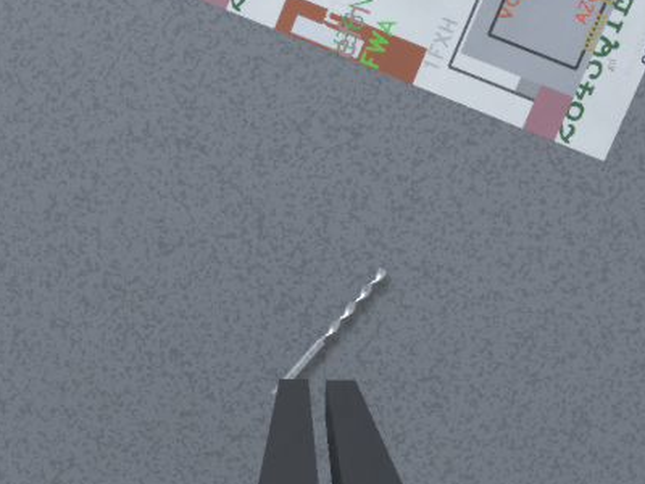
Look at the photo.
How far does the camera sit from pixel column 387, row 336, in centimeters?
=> roughly 22.4 cm
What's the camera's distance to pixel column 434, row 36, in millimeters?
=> roughly 217 mm
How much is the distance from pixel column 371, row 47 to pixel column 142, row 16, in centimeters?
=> roughly 8.3 cm
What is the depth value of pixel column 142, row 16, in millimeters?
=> roughly 216 mm
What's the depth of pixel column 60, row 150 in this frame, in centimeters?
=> roughly 21.9 cm
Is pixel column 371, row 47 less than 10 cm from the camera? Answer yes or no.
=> no
